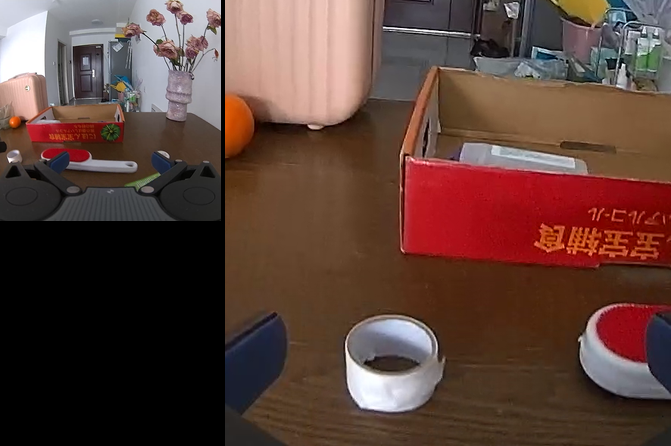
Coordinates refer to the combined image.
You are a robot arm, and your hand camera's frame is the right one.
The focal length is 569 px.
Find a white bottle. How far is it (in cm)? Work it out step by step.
Position in the image: (516, 154)
Edge pixels: (459, 152), (585, 164)
Apparent span = sqrt((585 - 459)^2 + (164 - 152)^2) = 127 px
Actual span ≈ 8.4 cm
Depth = focal length * actual span / apparent span = 569 * 8.4 / 127 = 37.6 cm
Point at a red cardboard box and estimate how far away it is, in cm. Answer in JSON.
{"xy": [614, 228], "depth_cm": 35.3}
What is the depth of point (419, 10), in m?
4.680
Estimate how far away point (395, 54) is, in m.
4.033
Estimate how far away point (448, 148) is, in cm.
53.3
